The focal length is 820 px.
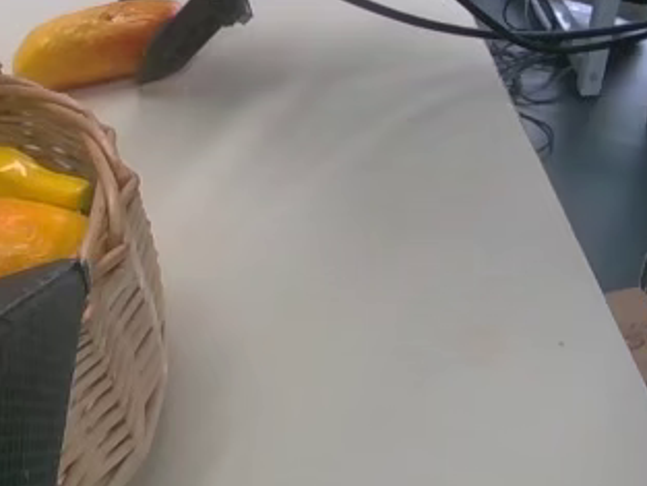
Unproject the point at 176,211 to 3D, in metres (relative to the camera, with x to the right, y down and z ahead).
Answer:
(-0.076, -0.016, 0.412)

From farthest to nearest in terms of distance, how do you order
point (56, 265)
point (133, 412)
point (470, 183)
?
point (470, 183)
point (133, 412)
point (56, 265)

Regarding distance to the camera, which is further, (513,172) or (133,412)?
(513,172)

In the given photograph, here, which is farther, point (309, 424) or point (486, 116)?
point (486, 116)

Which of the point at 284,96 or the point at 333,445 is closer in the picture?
the point at 333,445

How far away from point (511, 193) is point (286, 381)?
15.9cm

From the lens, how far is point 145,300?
265 millimetres

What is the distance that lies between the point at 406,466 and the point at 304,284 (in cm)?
10.2

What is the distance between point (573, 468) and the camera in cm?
30.0

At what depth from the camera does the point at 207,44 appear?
53.5 centimetres

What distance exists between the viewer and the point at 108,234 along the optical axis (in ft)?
0.80

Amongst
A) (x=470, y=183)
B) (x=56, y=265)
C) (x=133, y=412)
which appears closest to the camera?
(x=56, y=265)

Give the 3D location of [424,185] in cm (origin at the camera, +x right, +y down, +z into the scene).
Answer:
(5.1, -3.0, 42.0)

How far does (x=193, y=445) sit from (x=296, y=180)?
165mm

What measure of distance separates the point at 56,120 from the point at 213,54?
0.702 ft

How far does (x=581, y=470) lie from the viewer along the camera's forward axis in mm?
299

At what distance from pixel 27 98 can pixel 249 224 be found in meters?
0.12

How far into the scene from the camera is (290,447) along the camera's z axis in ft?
1.01

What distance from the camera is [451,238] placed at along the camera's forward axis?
391mm

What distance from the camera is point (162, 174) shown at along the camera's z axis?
43.6 cm

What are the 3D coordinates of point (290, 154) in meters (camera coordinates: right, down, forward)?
(-0.019, -0.049, 0.444)

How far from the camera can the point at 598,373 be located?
1.087 ft

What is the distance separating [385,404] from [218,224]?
0.440ft
